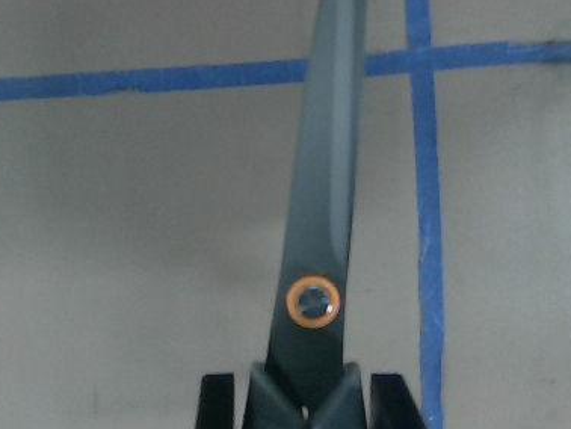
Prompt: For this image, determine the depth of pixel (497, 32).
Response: 11.7in.

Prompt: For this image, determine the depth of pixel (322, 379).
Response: 5.9in.

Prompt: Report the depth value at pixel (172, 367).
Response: 12.8in.

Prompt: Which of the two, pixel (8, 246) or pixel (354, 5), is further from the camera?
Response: Pixel (8, 246).

